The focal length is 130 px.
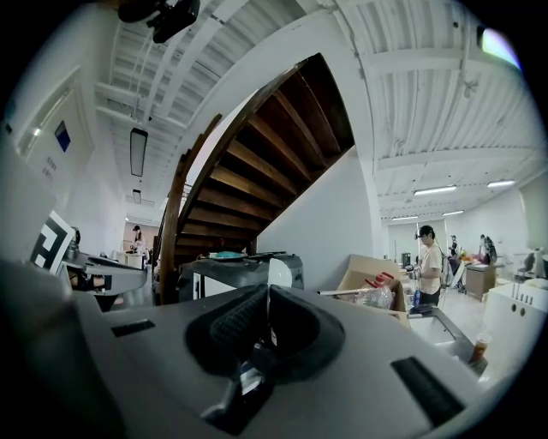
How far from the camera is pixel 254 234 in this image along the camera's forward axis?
2155 mm

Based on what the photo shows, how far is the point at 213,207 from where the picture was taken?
1408mm

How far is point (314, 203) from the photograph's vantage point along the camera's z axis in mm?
1667

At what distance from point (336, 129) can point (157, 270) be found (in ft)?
9.631

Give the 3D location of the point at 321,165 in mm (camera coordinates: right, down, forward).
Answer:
(651, -740, 1526)

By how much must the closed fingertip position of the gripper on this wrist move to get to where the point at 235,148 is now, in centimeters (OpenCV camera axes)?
(-28.9, -65.6, 84.8)

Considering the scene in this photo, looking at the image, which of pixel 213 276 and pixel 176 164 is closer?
pixel 213 276

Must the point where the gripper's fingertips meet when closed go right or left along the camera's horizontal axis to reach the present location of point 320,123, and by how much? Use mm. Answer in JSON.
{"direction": "right", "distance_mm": 498}

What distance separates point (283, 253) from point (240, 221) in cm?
73.4

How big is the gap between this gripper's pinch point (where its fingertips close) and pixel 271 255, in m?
1.248

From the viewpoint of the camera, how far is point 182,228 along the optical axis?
1.313 metres

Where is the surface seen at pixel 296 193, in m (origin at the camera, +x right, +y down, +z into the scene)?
(0.354, -0.401, 1.746)

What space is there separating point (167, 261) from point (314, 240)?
1795mm

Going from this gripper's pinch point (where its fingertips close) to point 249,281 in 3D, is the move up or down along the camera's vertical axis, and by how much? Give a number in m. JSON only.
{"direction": "down", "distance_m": 0.274}

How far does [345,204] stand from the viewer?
1.459 m

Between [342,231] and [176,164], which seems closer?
[342,231]

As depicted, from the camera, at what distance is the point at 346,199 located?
145.7 cm

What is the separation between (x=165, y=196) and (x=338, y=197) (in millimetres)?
4078

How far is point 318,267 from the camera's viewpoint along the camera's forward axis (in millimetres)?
1534

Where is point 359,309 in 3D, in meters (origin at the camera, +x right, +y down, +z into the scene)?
(0.050, 0.050, 0.057)

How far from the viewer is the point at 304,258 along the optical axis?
1.660 meters

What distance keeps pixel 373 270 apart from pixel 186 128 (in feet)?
7.903

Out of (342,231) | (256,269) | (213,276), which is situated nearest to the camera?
(213,276)

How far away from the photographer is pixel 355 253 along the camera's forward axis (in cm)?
132.0

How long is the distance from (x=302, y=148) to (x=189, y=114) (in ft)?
4.330

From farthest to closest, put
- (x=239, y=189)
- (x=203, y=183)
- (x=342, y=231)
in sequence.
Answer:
(x=342, y=231), (x=239, y=189), (x=203, y=183)

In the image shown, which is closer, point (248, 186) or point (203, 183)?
point (203, 183)
